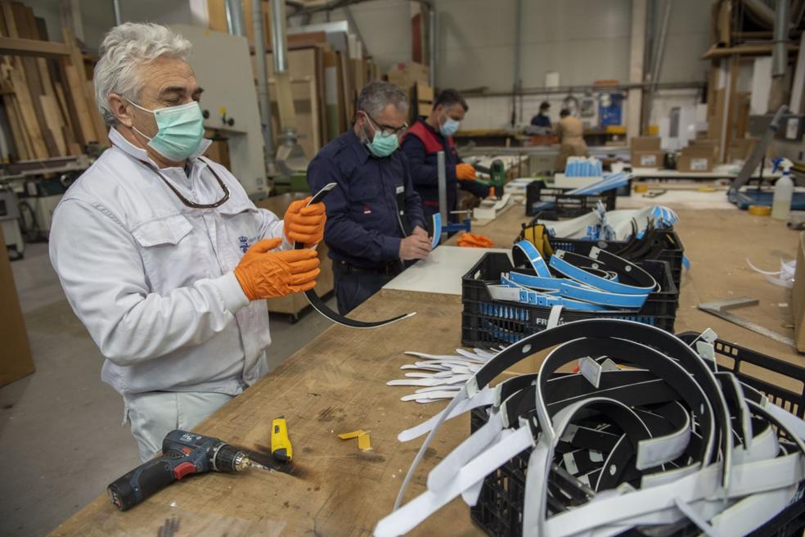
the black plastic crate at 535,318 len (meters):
0.5
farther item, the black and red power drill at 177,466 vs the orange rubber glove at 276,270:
orange rubber glove
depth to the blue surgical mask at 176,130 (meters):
1.6
